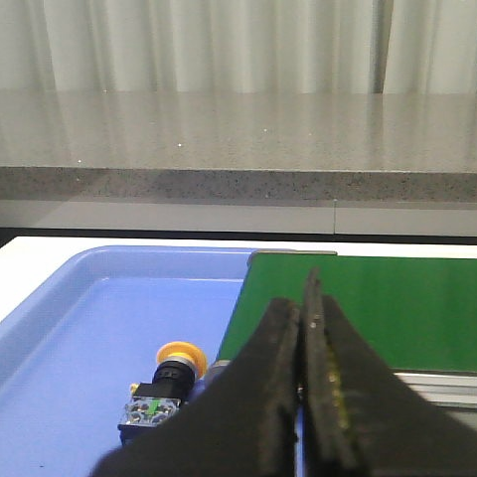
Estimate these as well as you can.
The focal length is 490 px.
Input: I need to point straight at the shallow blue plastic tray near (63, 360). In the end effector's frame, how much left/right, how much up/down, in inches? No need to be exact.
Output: Left by 7in and down by 7in
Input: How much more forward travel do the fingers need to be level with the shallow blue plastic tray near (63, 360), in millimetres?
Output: 242mm
